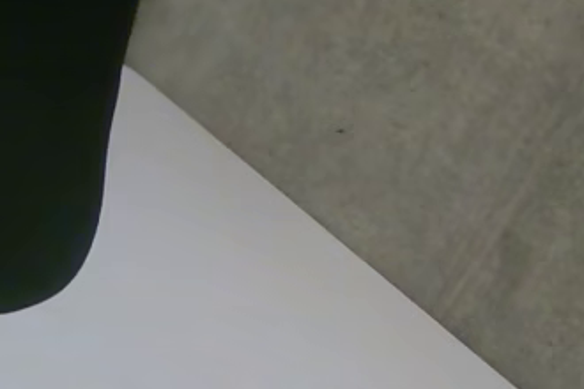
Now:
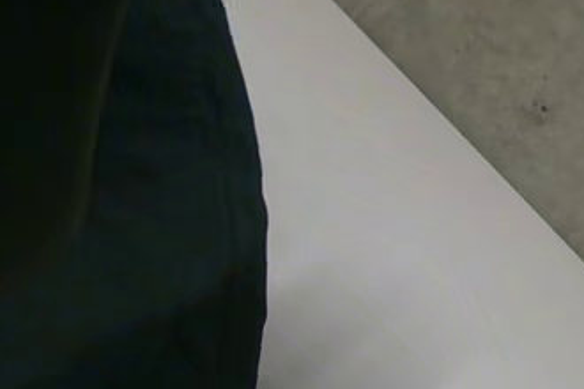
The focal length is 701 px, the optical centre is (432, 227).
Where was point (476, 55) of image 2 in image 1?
[572, 346]
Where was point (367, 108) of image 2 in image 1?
out of view
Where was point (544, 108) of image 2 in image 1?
out of view
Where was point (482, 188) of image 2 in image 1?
out of view
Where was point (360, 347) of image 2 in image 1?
out of view
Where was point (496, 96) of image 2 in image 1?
out of view
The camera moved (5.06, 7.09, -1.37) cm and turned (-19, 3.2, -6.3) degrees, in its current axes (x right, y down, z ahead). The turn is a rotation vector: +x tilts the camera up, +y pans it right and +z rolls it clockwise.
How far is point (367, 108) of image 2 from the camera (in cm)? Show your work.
In image 1: out of view, so can't triangulate
Estimated depth ≈ 59.8 cm
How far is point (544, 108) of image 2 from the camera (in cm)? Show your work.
In image 1: out of view, so can't triangulate
Estimated depth ≈ 67.2 cm
